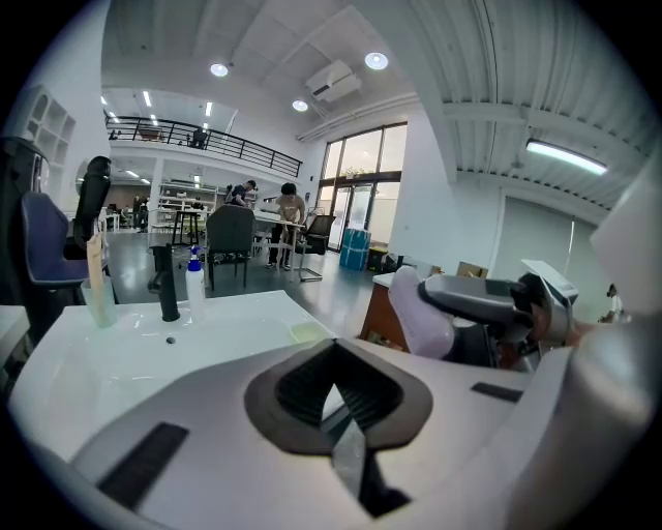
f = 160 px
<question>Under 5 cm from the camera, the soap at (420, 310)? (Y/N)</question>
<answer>N</answer>
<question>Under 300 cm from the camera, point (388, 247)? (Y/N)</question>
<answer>N</answer>
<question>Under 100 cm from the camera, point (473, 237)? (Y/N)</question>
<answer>N</answer>
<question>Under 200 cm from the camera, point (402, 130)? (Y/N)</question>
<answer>N</answer>
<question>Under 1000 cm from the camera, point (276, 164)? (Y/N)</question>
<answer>Y</answer>
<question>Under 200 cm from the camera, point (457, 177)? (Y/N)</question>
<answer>N</answer>
